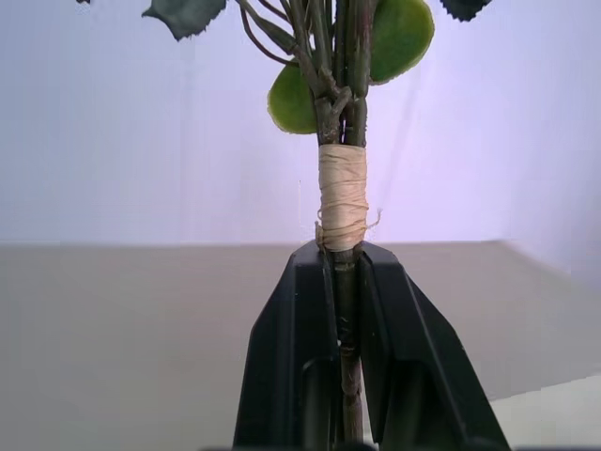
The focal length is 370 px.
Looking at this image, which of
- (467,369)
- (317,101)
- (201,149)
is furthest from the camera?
(201,149)

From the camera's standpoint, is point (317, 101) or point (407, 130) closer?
point (317, 101)

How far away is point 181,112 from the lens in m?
0.56

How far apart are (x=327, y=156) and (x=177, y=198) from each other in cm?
56.4

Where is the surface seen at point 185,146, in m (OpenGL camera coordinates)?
(-0.183, 0.129, -0.578)

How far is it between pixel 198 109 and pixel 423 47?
1.721 ft

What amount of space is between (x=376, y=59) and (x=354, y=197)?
0.04 m

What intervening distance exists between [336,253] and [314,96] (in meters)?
0.04

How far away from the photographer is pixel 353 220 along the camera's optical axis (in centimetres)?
8.6

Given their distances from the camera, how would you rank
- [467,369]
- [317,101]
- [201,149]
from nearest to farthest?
1. [467,369]
2. [317,101]
3. [201,149]

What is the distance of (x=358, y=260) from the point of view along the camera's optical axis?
3.44 inches

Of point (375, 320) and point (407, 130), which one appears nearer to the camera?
point (375, 320)

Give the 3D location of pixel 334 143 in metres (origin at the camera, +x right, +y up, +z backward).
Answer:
(0.008, 0.019, -0.085)

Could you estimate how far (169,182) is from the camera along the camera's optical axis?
59.3 centimetres

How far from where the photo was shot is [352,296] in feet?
0.28

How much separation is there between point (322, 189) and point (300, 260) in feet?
0.06

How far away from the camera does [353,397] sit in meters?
0.09

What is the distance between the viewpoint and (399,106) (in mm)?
673

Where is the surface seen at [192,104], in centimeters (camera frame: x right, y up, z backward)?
(-16.7, 18.7, -55.6)

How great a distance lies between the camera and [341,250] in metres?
0.09

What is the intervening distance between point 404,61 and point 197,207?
568 mm

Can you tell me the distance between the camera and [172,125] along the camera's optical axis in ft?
1.84
